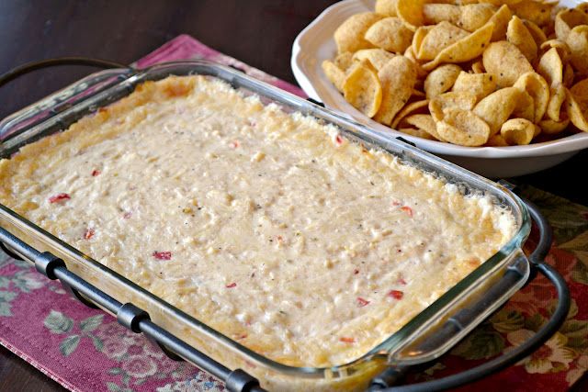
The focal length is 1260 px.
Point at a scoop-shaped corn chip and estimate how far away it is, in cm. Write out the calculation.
Position in the image: (464, 48)
Edge pixels: (424, 69), (493, 27)
Apparent span = √((493 − 424)² + (69 − 27)²) = 81 px
Actual span ≈ 5.2 cm
Depth = focal length × actual span / apparent span = 1260 × 5.2 / 81 = 80.9 cm
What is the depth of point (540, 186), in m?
0.823
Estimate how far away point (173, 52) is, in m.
0.979
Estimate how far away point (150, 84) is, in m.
0.832
